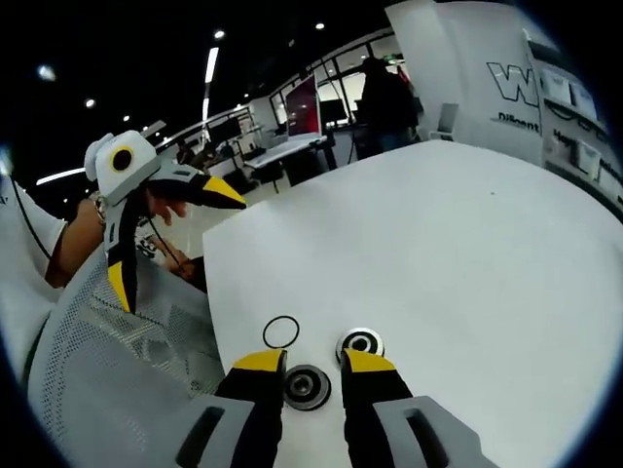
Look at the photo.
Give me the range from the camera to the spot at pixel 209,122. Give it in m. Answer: 3.483 meters
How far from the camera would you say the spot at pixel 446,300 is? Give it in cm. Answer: 18.8 centimeters
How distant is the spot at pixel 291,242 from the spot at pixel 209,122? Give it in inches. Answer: 186.1 inches
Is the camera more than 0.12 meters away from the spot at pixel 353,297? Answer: yes
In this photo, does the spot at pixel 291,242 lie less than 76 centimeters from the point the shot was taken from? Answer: yes
